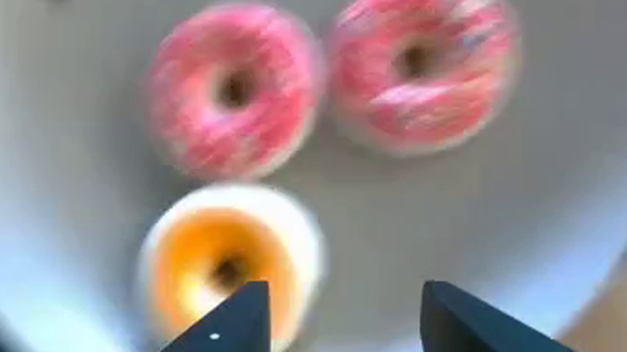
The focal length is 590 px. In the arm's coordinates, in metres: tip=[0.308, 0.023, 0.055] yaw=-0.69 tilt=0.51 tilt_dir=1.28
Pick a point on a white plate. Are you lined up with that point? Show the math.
White plate: at (509, 216)
Where the gripper would land: (381, 289)
Gap right in the picture ≈ 0.035 m
Gap up in the picture ≈ 0.020 m
Picture right, in the arm's axes = (cos(yaw), sin(yaw)) = (cos(-0.69), sin(-0.69)) = (0.771, -0.637)
Picture up, in the arm's axes = (-sin(yaw), cos(yaw)) = (0.637, 0.771)
Move = gap right × picture right + gap up × picture up = 0.035 × (0.771, -0.637) + 0.020 × (0.637, 0.771) = (0.040, -0.007) m
Goal = tip + move = (0.308, 0.023) + (0.040, -0.007) = (0.348, 0.016) m
Distance to move = √(0.040² + (-0.007)²) = 0.041 m
Lined up (within 0.02 m)? 0.041 ≥ 0.02, so no
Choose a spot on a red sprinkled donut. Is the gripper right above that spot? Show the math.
Red sprinkled donut: at (235, 89)
Where the gripper would land: (381, 289)
Gap right in the picture ≈ -0.039 m
Gap up in the picture ≈ 0.056 m
Picture right, in the arm's axes = (cos(yaw), sin(yaw)) = (cos(-0.69), sin(-0.69)) = (0.771, -0.637)
Picture up, in the arm's axes = (-sin(yaw), cos(yaw)) = (0.637, 0.771)
Move = gap right × picture right + gap up × picture up = -0.039 × (0.771, -0.637) + 0.056 × (0.637, 0.771) = (0.006, 0.068) m
Goal = tip + move = (0.308, 0.023) + (0.006, 0.068) = (0.314, 0.091) m
Distance to move = √(0.006² + 0.068²) = 0.068 m
Lined up (within 0.02 m)? 0.068 ≥ 0.02, so no
